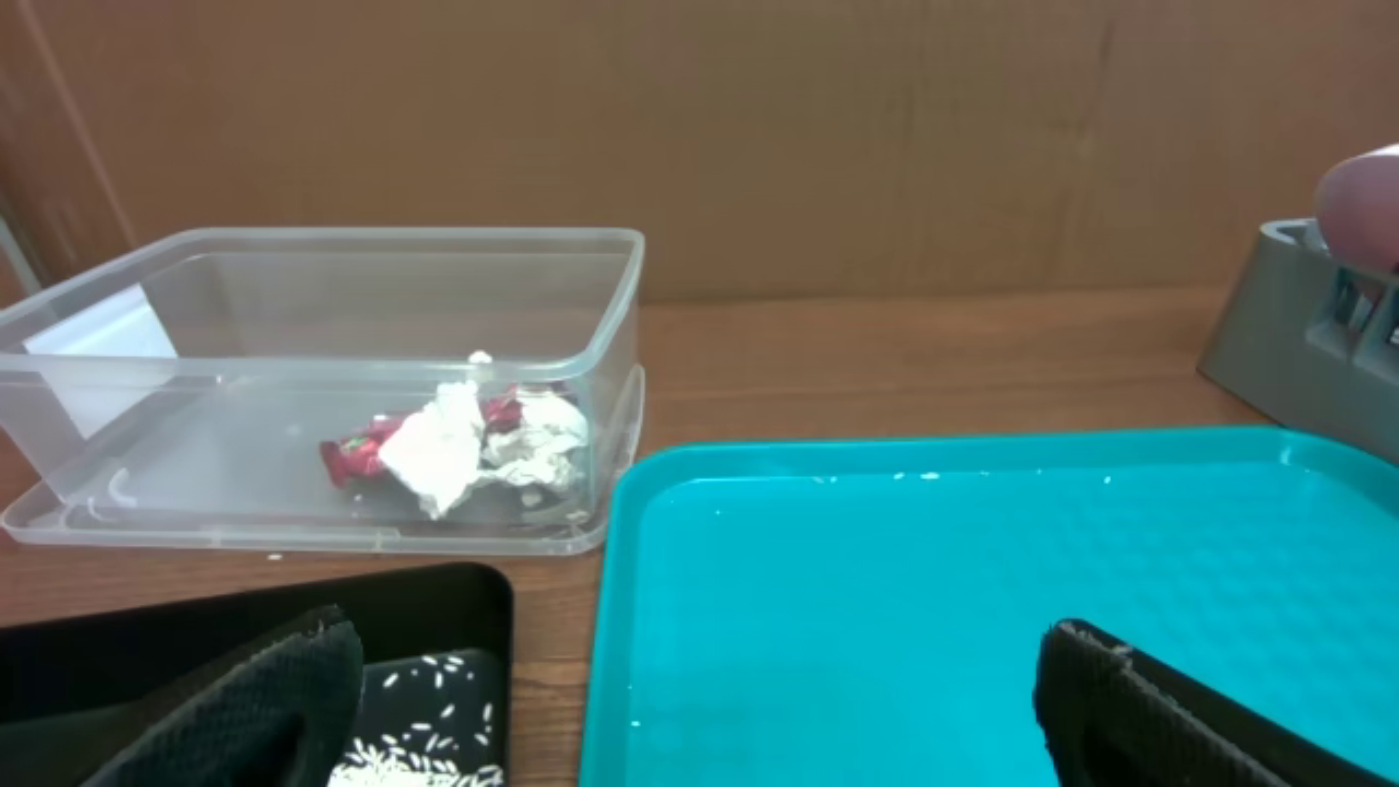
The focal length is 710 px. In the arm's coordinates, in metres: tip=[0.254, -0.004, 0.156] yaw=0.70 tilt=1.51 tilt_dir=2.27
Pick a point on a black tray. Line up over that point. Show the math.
Black tray: at (90, 663)
Spot straight below the gripper: below the picture
Error right in the picture ≈ -0.234 m
Error up in the picture ≈ 0.118 m
Picture right, in the arm's axes = (cos(yaw), sin(yaw)) = (cos(0.70), sin(0.70)) = (0.765, 0.644)
Picture up, in the arm's axes = (-sin(yaw), cos(yaw)) = (-0.644, 0.765)
Move = error right · picture right + error up · picture up = -0.234 · (0.765, 0.644) + 0.118 · (-0.644, 0.765) = (-0.255, -0.060) m
New position = tip + move = (0.254, -0.004) + (-0.255, -0.060) = (-0.001, -0.064) m
Length of the move = √((-0.255)² + (-0.060)²) = 0.262 m
Already lined up (within 0.02 m)? 0.262 ≥ 0.02, so no
